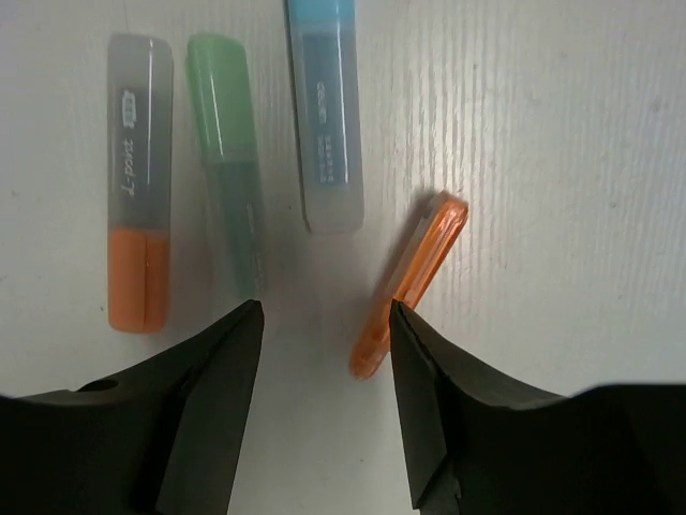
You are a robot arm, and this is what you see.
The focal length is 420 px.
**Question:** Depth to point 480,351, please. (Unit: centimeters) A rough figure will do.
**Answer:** 19

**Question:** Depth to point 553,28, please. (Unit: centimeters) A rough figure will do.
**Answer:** 16

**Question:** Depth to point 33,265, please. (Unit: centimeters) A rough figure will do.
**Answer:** 18

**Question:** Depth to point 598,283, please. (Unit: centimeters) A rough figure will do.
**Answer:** 18

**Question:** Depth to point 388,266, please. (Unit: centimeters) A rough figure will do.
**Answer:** 18

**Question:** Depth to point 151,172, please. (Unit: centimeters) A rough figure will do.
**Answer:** 16

